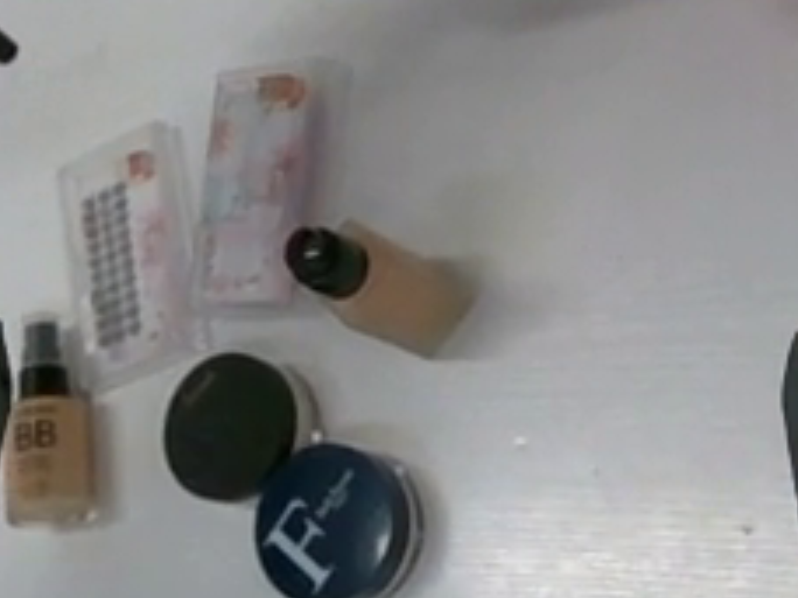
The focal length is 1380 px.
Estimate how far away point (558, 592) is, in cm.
50.6
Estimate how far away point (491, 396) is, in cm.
54.3
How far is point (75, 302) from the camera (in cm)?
66.0
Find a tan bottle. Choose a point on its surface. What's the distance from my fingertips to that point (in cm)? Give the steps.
Where the fingertips would meet: at (386, 365), depth ≈ 14.9 cm
Tan bottle: at (383, 288), depth ≈ 51.1 cm
Ahead = object depth - fingertip depth = 51.1 - 14.9 = 36.2 cm
Right of the fingertips ≈ -1.5 cm
Down from the fingertips ≈ 1.8 cm
Distance = √(ahead² + right² + down²) = √(36.2² + (-1.5)² + 1.8²) = 36.3 cm
